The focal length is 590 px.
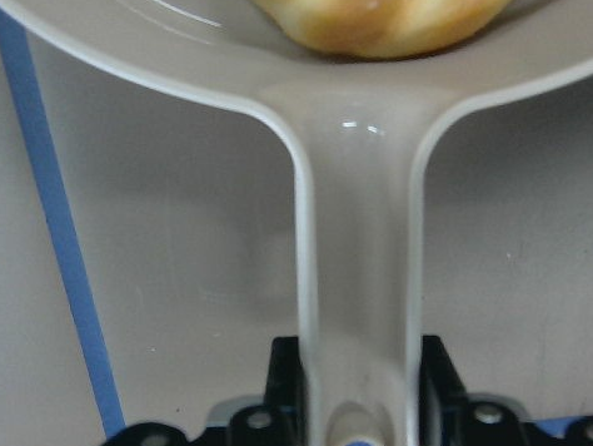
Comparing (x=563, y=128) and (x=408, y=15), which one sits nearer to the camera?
(x=408, y=15)

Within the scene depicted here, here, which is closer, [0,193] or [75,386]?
[0,193]

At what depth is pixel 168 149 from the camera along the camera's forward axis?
213 millimetres

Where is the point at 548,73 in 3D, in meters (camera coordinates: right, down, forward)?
(0.059, -0.035, 0.136)

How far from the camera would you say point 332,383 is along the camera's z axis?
15.8cm

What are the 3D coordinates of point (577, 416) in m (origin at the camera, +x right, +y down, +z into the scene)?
(0.128, 0.088, 0.262)

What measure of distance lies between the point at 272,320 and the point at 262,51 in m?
0.107

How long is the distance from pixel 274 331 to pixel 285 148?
0.255 feet

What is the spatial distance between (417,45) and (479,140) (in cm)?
5.2

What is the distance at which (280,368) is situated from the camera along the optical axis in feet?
0.440

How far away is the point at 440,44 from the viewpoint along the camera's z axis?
0.589ft

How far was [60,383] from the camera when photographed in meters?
0.252

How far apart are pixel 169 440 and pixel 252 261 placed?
0.418 feet

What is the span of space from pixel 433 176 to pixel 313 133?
80 millimetres

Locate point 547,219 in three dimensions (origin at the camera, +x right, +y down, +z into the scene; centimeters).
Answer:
(9.8, -0.1, 22.4)

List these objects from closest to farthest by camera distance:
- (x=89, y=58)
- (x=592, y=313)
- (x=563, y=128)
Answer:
(x=89, y=58) < (x=563, y=128) < (x=592, y=313)

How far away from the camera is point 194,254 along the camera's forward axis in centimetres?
22.9

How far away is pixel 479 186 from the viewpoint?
219 mm

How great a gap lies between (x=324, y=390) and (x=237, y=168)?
3.64 inches

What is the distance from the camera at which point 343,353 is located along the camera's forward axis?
159mm

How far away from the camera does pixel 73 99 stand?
0.206 m

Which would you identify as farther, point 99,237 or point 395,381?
point 99,237

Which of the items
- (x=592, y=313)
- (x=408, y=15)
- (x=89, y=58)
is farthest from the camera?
(x=592, y=313)
